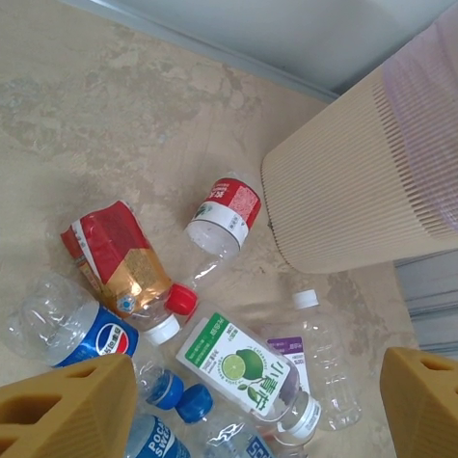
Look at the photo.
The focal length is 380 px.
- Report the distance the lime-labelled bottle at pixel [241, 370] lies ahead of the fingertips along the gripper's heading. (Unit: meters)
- about 0.187 m
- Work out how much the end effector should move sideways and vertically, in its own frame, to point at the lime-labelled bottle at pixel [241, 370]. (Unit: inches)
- left: 0.5 in / down: 7.9 in
